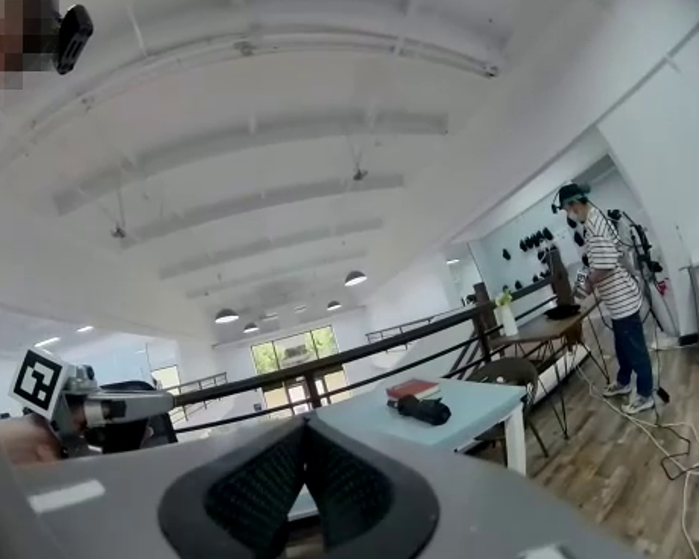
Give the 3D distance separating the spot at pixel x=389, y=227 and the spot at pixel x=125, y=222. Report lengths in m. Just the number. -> 5.880
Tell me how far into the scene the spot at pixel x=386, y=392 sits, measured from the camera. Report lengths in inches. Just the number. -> 47.4
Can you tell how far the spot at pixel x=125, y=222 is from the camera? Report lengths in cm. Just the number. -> 263.5
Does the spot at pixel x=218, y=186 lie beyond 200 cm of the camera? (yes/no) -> yes
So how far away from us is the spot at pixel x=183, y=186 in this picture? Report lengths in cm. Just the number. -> 278.0
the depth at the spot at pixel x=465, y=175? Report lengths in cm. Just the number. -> 345.5
